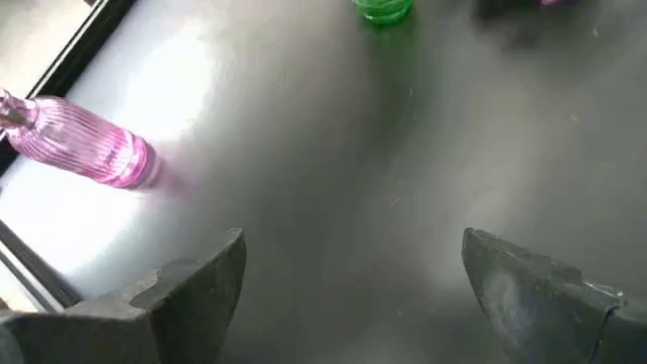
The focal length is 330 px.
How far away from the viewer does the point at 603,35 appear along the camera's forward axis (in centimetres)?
27.3

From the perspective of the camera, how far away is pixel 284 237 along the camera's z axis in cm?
29.0

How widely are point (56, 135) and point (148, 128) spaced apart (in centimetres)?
10.4

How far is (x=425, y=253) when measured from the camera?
0.850 feet

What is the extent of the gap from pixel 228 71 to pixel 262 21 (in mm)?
70

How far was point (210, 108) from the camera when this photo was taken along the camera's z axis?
355mm

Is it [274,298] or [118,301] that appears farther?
[274,298]

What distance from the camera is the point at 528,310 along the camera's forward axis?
3.03 inches

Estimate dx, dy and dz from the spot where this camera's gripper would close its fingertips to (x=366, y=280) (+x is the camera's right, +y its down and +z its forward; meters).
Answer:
(0.022, 0.058, 0.154)

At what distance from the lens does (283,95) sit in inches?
13.25

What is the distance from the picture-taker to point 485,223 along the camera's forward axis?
0.254 metres

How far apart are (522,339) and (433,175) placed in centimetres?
20.5

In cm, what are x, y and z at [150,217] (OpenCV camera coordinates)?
(-17.9, 3.3, 33.0)

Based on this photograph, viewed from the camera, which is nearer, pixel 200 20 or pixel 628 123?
pixel 628 123

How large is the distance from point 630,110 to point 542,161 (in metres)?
0.076

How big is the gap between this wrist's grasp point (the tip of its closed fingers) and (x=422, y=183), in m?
0.181

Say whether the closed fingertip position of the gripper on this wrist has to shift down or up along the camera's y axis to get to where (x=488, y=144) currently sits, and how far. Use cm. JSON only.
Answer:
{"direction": "up", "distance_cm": 5.3}

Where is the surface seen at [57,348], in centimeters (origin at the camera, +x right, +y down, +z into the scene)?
(-3.3, 2.0, 4.0)

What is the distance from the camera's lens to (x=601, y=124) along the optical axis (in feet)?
0.834

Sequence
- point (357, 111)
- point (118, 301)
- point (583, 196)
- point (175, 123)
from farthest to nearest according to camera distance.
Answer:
point (175, 123), point (357, 111), point (583, 196), point (118, 301)

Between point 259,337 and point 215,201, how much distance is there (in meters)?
0.130

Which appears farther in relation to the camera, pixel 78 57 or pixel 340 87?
pixel 78 57

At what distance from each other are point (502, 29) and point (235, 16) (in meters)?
0.290

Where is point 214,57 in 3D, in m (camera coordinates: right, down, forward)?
(-0.129, -0.147, 0.375)

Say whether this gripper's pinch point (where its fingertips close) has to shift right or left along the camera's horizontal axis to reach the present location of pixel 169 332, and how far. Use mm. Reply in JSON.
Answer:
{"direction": "left", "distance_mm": 41}

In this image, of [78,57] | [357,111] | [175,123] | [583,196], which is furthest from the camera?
[78,57]

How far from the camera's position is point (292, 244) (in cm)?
28.7
